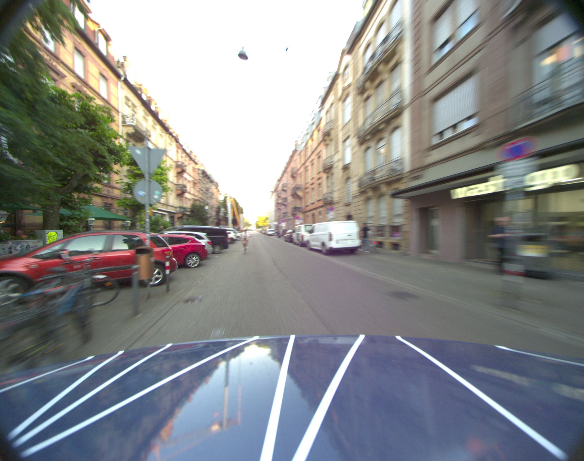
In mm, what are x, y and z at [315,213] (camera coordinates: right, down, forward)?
(2926, -2447, 26603)

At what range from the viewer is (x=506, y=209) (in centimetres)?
788

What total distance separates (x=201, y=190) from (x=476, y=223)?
51202 mm

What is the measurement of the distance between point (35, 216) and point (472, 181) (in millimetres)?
19924

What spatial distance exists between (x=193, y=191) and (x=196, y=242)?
3778 centimetres

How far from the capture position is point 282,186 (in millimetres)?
49809

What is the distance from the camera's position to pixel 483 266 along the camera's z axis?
23.2 ft

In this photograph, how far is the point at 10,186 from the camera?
472 cm

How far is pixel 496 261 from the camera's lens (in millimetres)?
5912

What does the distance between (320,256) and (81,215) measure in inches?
500

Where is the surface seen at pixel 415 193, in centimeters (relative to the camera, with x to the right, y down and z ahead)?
(514, -166, 859)

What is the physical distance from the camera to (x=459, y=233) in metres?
7.83

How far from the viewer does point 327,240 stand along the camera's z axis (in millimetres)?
11450

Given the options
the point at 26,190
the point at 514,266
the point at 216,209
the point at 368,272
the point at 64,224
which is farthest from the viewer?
the point at 216,209

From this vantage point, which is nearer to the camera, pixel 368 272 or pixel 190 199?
pixel 368 272

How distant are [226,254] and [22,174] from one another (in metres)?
10.0

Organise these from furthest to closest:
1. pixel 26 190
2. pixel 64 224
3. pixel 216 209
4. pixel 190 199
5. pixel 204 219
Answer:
pixel 216 209 → pixel 190 199 → pixel 204 219 → pixel 64 224 → pixel 26 190

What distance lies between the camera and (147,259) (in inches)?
181

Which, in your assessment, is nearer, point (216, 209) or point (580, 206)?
point (580, 206)

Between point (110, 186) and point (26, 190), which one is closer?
point (26, 190)

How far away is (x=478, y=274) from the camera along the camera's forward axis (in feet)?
21.9

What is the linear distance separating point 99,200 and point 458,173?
923 inches

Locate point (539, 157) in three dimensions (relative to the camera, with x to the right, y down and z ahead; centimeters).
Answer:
(571, -175, 476)
